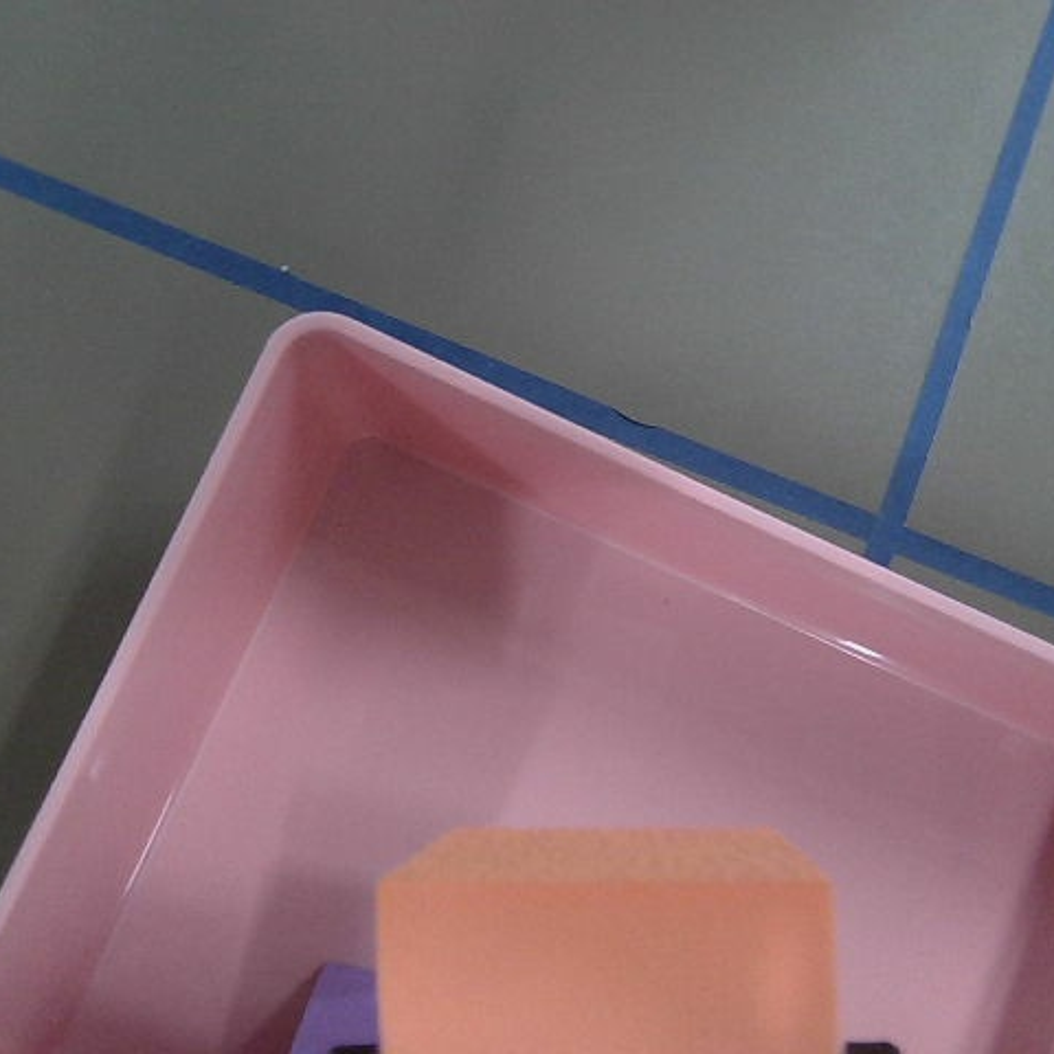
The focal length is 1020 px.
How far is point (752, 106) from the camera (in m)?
0.363
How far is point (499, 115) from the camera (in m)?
0.356
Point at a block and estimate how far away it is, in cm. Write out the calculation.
Position in the image: (525, 943)
Opposite edges: (378, 940), (833, 940)
Size in pixels = 833 - 378 = 455 px
Physical size ≈ 5.1 cm
Distance = focal length · physical size / size in pixels = 1020 · 5.1 / 455 = 11.4 cm
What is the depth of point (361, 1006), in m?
0.301
